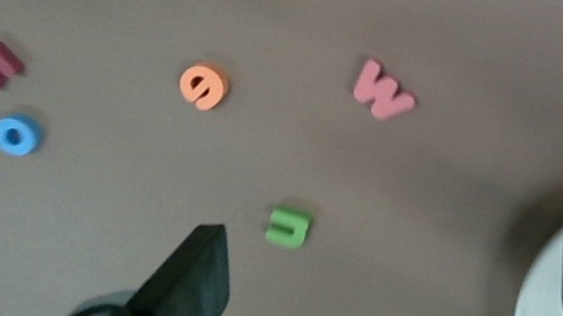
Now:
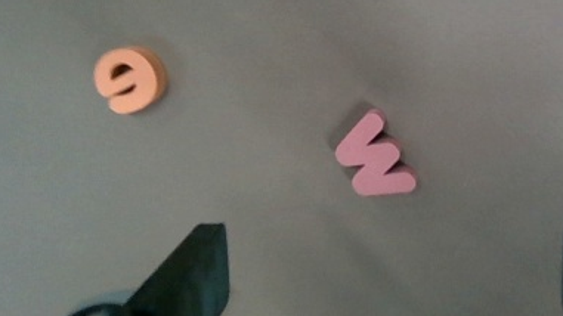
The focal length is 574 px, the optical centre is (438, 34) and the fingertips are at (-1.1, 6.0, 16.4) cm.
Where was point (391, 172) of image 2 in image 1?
[395, 98]
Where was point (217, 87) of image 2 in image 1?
[263, 74]
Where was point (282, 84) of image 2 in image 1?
[305, 59]
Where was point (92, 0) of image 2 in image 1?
[162, 40]
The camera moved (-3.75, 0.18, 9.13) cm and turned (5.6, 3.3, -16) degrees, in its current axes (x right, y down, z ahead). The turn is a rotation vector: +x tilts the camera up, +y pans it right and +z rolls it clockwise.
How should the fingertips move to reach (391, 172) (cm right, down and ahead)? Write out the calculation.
Same point in image 1: (395, 98)
Lens distortion: small
Without the rotation = (395, 98) rotated by (-5.6, -3.3, 16) degrees = (337, 136)
Shift in x = 337 − 391 = -54 px
Pixels from centre = 337 − 438 = -101 px
Depth = (focal length × move right − pixels from centre × move ahead) / shift = (574 × (-3.75) − (-101) × 9.13) / (-54) = (-2152.5 − (-922.13)) / (-54) = -1230.37 / (-54) = 22.8 cm
Right of the camera = (x − centre x) × depth / focal length = (391 − 438) × 22.8 / 574 = -1.9 cm
Down from the camera = (y − centre y) × depth / focal length = (172 − 34) × 22.8 / 574 = 5.5 cm
Offset = (right, down, depth) − fingertips = (-1.9, 5.5, 22.8) − (-1.1, 6.0, 16.4) = (-0.8, -0.5, 6.4) cm
Between the fingers? no
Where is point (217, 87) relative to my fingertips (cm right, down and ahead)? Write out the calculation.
Same point in image 1: (263, 74)
Lens distortion: small
Without the rotation = (263, 74) rotated by (-5.6, -3.3, 16) degrees = (213, 75)
Shift in y = 75 − 87 = -12 px
Pixels from centre = 75 − 34 = 41 px
Depth = (focal length × move down − pixels from centre × move ahead) / shift = (574 × 0.18 − 41 × 9.13) / (-12) = (103.32 − 374.33) / (-12) = -271.01 / (-12) = 22.6 cm
Right of the camera = (x − centre x) × depth / focal length = (217 − 438) × 22.6 / 574 = -8.7 cm
Down from the camera = (y − centre y) × depth / focal length = (87 − 34) × 22.6 / 574 = 2.1 cm
Offset = (right, down, depth) − fingertips = (-8.7, 2.1, 22.6) − (-1.1, 6.0, 16.4) = (-7.6, -3.9, 6.2) cm
Between the fingers? no
